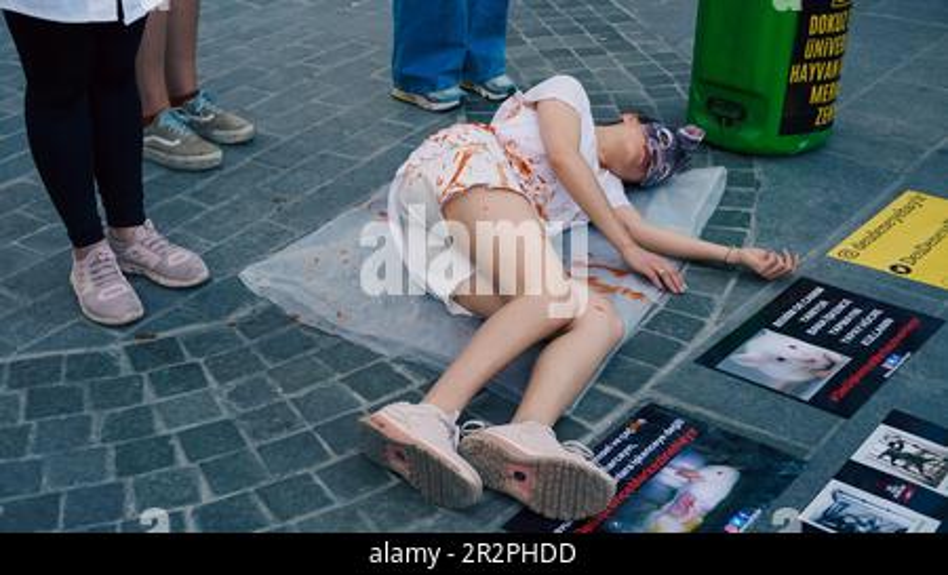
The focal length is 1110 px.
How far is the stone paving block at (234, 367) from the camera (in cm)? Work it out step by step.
Opposite edges: (209, 371), (261, 360)
Real span ≈ 13.1 cm
Span in pixels = √((261 − 209)² + (371 − 360)²) = 53 px
Depth = focal length × real span / span in pixels = 1110 × 13.1 / 53 = 274.4 cm
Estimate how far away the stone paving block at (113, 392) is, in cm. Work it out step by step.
Opposite edges: (89, 395), (143, 388)
Real span ≈ 13.1 cm
Span in pixels = √((143 − 89)² + (395 − 388)²) = 54 px
Depth = focal length × real span / span in pixels = 1110 × 13.1 / 54 = 269.3 cm
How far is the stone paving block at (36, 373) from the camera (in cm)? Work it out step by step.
Opposite edges: (2, 376), (62, 367)
Real span ≈ 14.9 cm
Span in pixels = √((62 − 2)² + (376 − 367)²) = 61 px
Depth = focal length × real span / span in pixels = 1110 × 14.9 / 61 = 271.1 cm
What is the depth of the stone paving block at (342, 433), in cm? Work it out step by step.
Opposite edges: (316, 432), (362, 432)
Real span ≈ 10.5 cm
Span in pixels = 362 − 316 = 46 px
Depth = focal length × real span / span in pixels = 1110 × 10.5 / 46 = 253.4 cm
